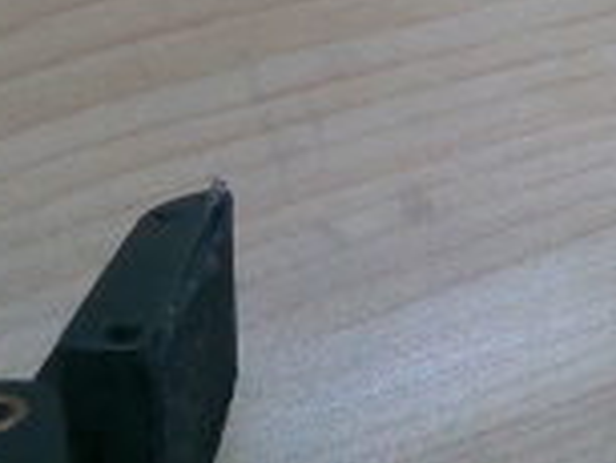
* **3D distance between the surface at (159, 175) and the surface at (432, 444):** 0.064m.
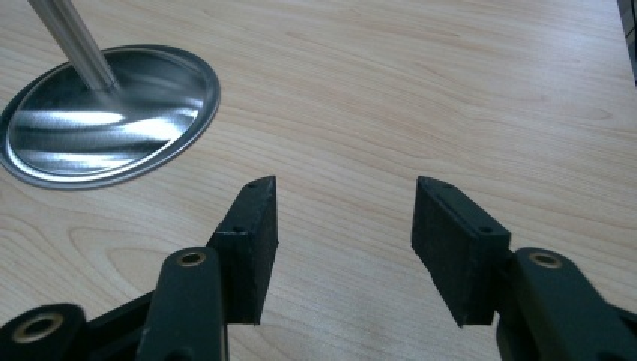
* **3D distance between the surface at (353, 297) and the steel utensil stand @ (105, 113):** 0.193m.
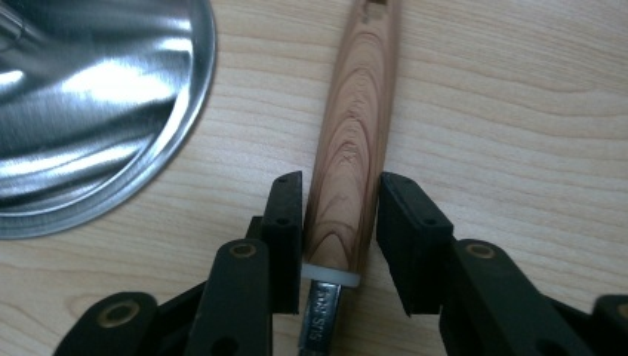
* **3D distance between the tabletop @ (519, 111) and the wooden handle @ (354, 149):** 0.077m.
